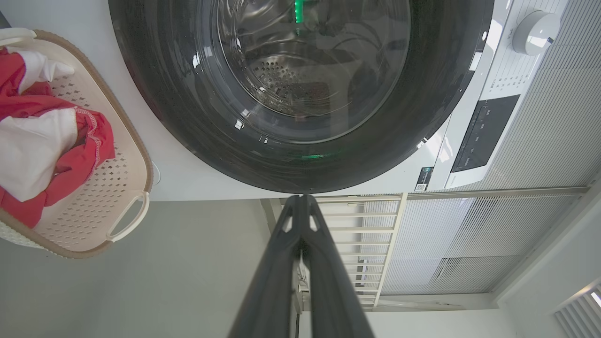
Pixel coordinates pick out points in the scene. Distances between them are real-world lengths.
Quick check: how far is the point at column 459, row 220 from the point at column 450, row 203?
236 mm
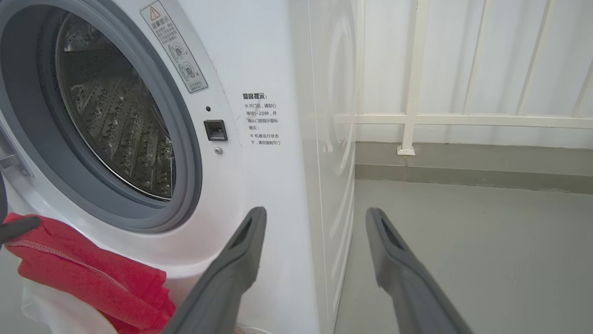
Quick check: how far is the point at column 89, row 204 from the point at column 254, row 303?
311 mm
